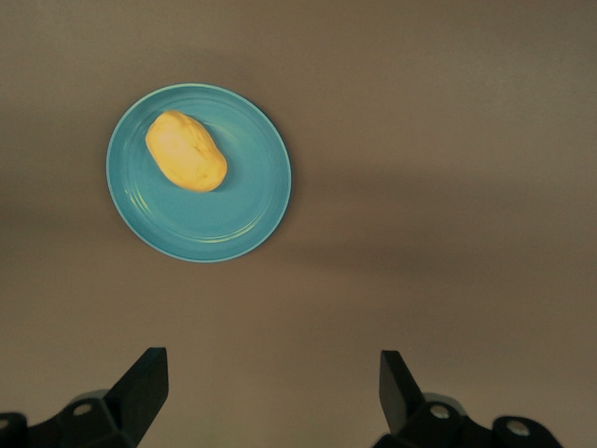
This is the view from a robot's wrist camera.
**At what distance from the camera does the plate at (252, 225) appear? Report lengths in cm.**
I'd estimate 43.0 cm.

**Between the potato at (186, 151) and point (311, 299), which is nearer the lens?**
The potato at (186, 151).

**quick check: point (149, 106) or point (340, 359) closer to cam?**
Point (149, 106) is in front.

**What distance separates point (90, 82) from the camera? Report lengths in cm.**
About 37.9 cm.

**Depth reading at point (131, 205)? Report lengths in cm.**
About 41.0 cm.

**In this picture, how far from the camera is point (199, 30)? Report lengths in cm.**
The camera is 37.1 cm from point (199, 30).

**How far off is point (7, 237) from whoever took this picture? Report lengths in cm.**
42.6 cm.

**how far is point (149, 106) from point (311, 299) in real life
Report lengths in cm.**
I'd say 30.0 cm.

